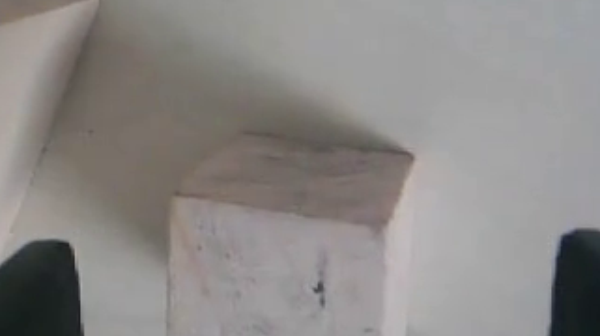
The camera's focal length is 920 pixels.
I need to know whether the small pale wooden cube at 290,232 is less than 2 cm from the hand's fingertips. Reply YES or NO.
NO
